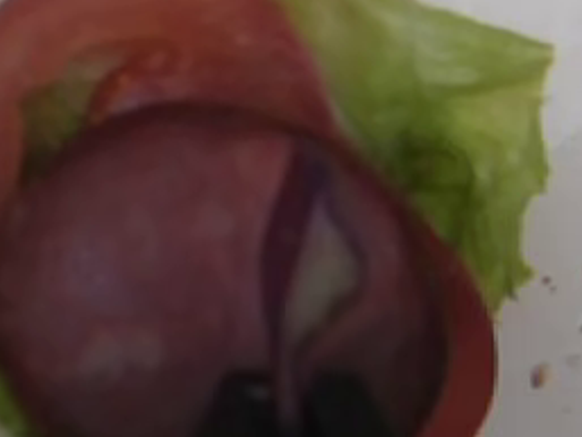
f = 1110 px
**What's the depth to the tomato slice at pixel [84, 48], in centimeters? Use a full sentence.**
The estimated depth of the tomato slice at pixel [84, 48] from the camera is 14.4 cm.

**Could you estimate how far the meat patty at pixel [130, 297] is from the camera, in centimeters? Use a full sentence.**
The meat patty at pixel [130, 297] is at a depth of 14.1 cm.

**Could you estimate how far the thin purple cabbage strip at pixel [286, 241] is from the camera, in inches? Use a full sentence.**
The thin purple cabbage strip at pixel [286, 241] appears at a camera distance of 5.4 in.

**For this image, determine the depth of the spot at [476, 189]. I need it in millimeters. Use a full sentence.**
The camera sees the spot at [476, 189] at a depth of 155 mm.

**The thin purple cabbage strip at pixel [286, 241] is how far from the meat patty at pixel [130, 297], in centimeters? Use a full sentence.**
The distance from the meat patty at pixel [130, 297] to the thin purple cabbage strip at pixel [286, 241] is 2.2 cm.

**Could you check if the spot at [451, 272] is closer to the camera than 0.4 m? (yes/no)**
yes

